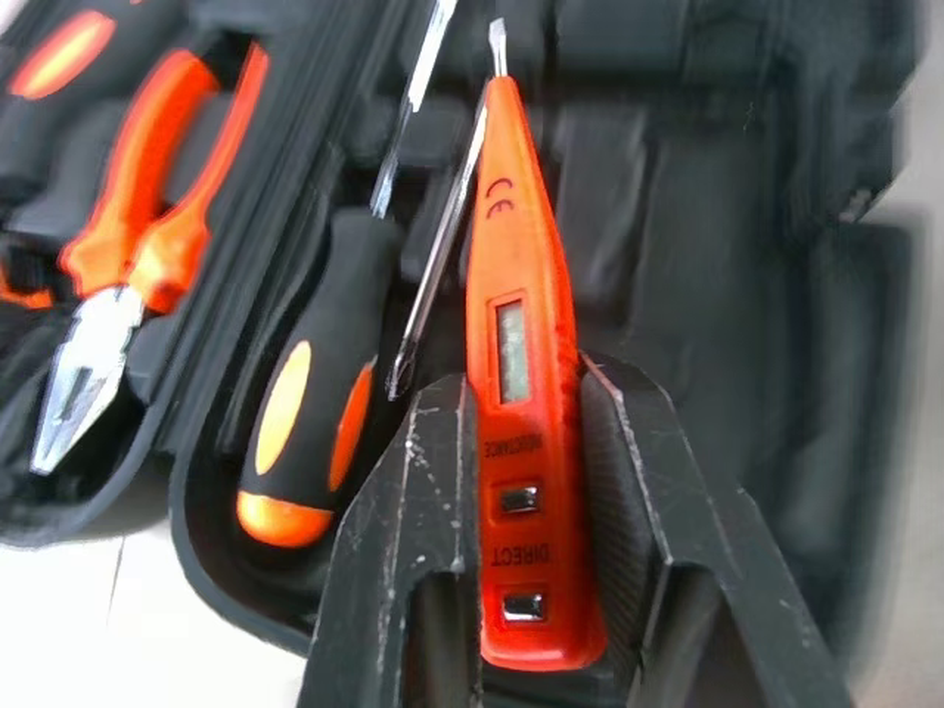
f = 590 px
the orange tester screwdriver at (x=542, y=620)_width ... 18 mm
depth to the orange tester screwdriver at (x=542, y=620) ... 79 mm
